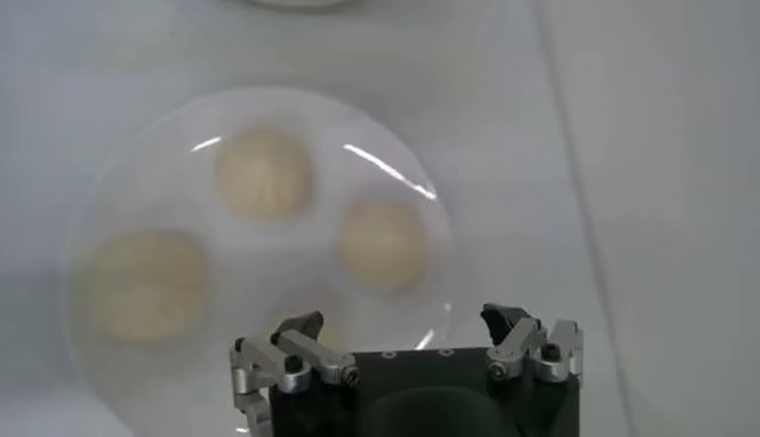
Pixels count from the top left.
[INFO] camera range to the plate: 31.0 cm
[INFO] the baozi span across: 8.8 cm
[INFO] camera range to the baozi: 37.7 cm
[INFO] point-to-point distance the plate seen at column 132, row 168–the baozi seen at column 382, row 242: 22.0 cm
